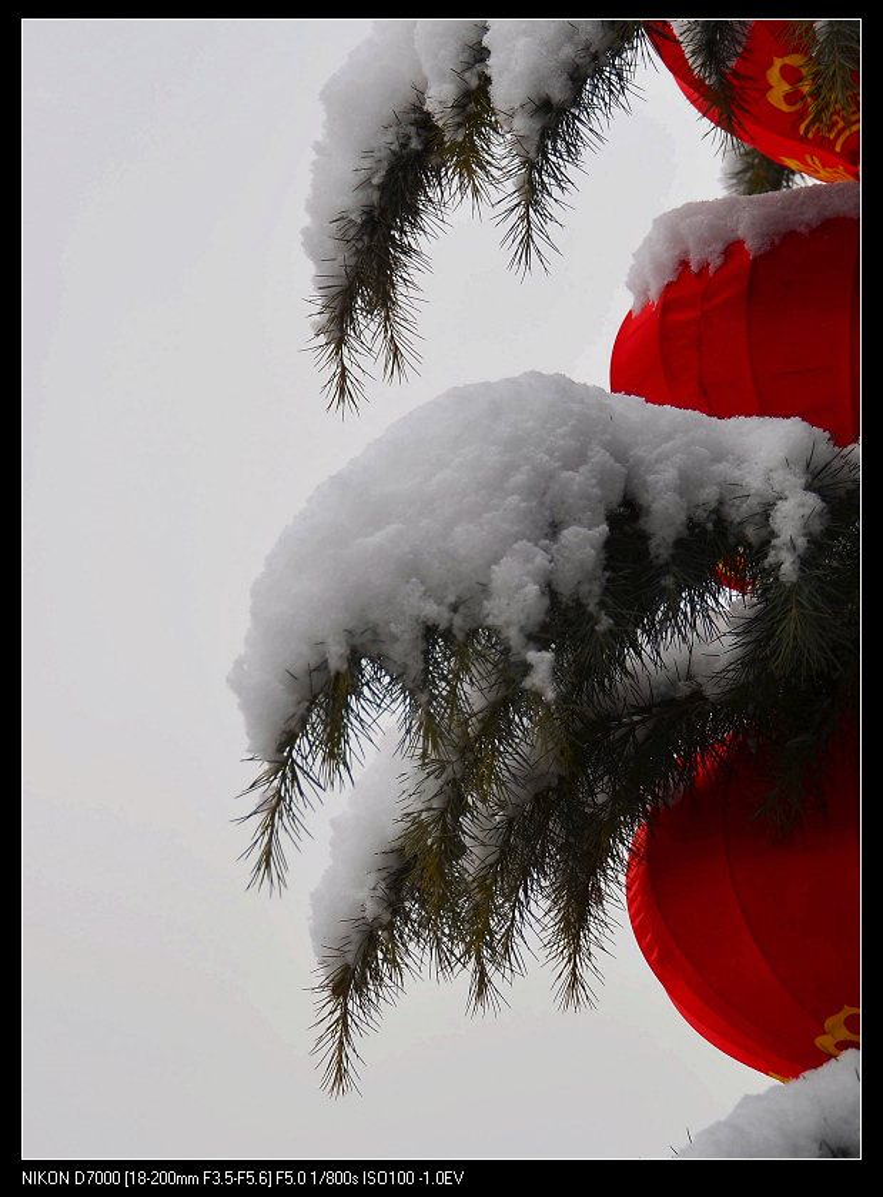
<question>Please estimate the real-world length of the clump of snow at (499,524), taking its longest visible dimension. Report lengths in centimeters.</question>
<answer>45.0 centimeters</answer>
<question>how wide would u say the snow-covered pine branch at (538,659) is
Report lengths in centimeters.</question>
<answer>53.5 centimeters</answer>
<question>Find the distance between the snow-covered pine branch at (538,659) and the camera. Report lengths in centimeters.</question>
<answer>122.7 centimeters</answer>
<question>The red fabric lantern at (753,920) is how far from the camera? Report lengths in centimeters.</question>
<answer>139.7 centimeters</answer>
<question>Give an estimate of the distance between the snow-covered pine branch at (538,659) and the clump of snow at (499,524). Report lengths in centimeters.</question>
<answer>10.8 centimeters</answer>
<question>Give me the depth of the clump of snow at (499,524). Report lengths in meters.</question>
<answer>1.249 meters</answer>
